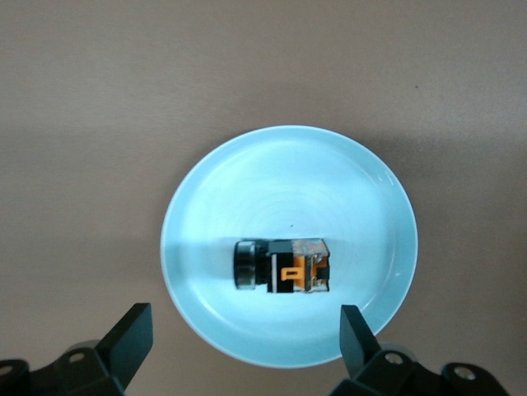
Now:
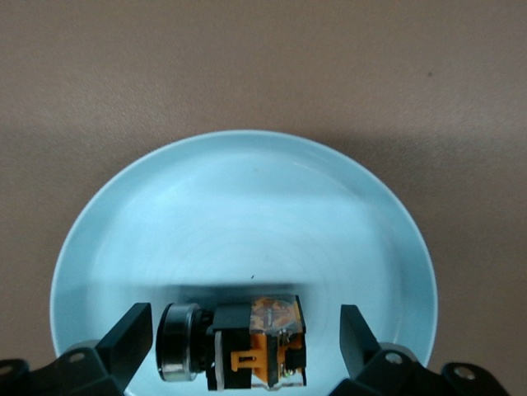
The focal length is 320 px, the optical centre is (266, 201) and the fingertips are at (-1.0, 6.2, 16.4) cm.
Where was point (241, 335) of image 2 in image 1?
[288, 257]
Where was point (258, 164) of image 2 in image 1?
[298, 148]
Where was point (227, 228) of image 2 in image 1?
[276, 192]
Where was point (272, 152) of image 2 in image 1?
[308, 140]
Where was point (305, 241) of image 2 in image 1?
[329, 202]
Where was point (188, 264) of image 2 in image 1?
[248, 216]
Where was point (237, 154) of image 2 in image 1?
[283, 141]
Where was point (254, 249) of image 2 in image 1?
[293, 206]
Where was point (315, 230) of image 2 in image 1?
[336, 195]
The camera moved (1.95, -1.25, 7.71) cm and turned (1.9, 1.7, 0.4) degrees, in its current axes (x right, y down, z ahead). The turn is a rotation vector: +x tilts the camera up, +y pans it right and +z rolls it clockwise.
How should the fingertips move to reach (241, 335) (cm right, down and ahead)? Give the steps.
In image 1: (288, 257)
Lens distortion: small
With the camera's turn undone = (288, 257) rotated by (-1.9, -1.7, -0.4) degrees = (279, 268)
Parallax in y = 268 - 335 = -67 px
Pixels from centre = 268 - 201 = 67 px
Depth = (focal length * move down - pixels from centre * move ahead) / parallax = (320 * (-1.25) - 67 * 7.71) / (-67) = (-400 - 516.57) / (-67) = -916.57 / (-67) = 13.7 cm
Right of the camera = (x - centre x) * depth / focal length = (241 - 266) * 13.7 / 320 = -1.1 cm
Down from the camera = (y - centre y) * depth / focal length = (335 - 201) * 13.7 / 320 = 5.7 cm
From the fingertips = (right, down, depth) - fingertips = (-1.1, 5.7, 13.7) - (-1.0, 6.2, 16.4) = (-0.1, -0.5, -2.7) cm
Would the fingertips close on that exact spot? maybe
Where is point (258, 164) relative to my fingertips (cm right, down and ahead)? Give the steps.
In image 1: (298, 148)
Lens distortion: small
With the camera's turn undone = (298, 148) rotated by (-1.9, -1.7, -0.4) degrees = (288, 159)
Parallax in x = 288 - 258 = 30 px
Pixels from centre = 288 - 266 = 22 px
Depth = (focal length * move right - pixels from centre * move ahead) / parallax = (320 * 1.95 - 22 * 7.71) / 30 = (624 - 169.62) / 30 = 454.38 / 30 = 15.1 cm
Right of the camera = (x - centre x) * depth / focal length = (258 - 266) * 15.1 / 320 = -0.4 cm
Down from the camera = (y - centre y) * depth / focal length = (164 - 201) * 15.1 / 320 = -1.7 cm
From the fingertips = (right, down, depth) - fingertips = (-0.4, -1.7, 15.1) - (-1.0, 6.2, 16.4) = (0.6, -7.9, -1.3) cm
Would the fingertips close on that exact spot? no
